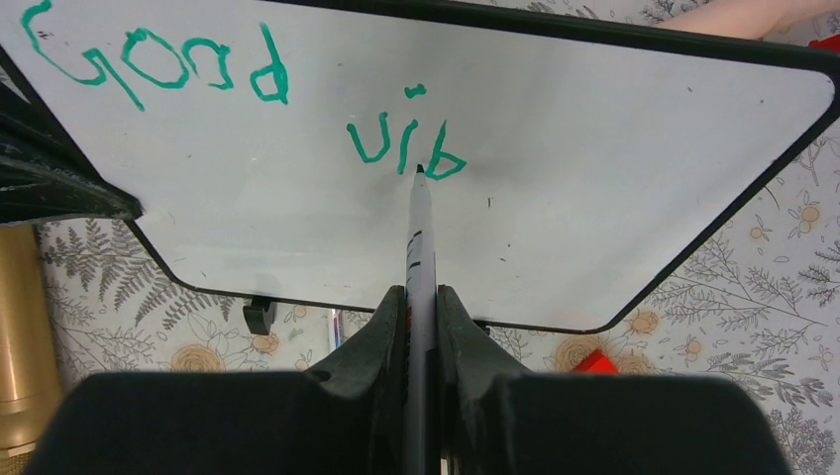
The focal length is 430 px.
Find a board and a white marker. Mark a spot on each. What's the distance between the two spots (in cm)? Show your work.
Board: pixel (613, 178), depth ≈ 17.8 cm
White marker: pixel (420, 247), depth ≈ 14.5 cm
Gap across the image ≈ 8.5 cm
Depth gap = 17.8 - 14.5 = 3.3 cm
Distance = √(gap across the image² + depth gap²) = √(8.5² + 3.3²) = 9.1 cm
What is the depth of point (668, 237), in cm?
20.9
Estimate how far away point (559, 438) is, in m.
0.031
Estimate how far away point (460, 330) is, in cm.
10.1
